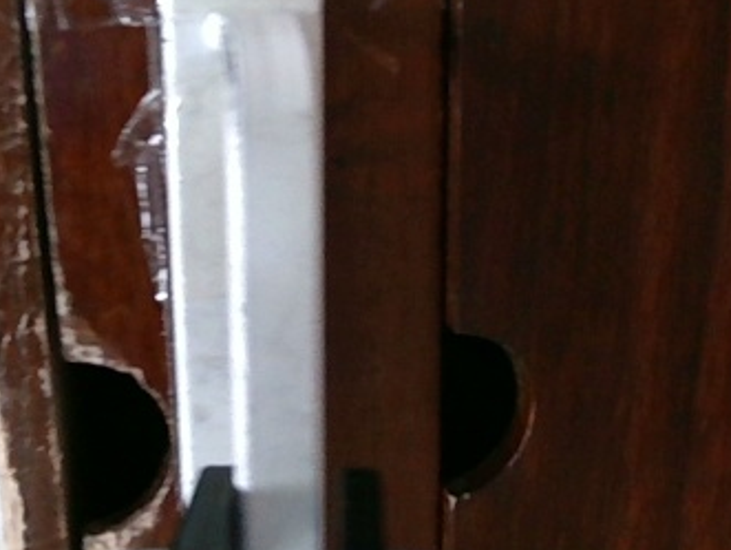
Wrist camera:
Question: Compared with the spot at (266, 60), is the spot at (43, 484) closer to the camera?
Answer: No.

Question: Compared with the spot at (663, 248), is the spot at (124, 336) closer to the camera?
Answer: Yes.

Question: Compared with the spot at (255, 418), is the spot at (524, 473) closer to the camera?
Answer: No.

Question: Estimate the distance that separates the spot at (266, 60) and the spot at (124, 336).
Answer: Approximately 67 mm.

Question: What's the length of the vector from the spot at (524, 301) to the spot at (255, 418)?
Answer: Approximately 75 mm.

Question: What is the distance between the camera and the spot at (524, 301)?
Answer: Approximately 197 mm.

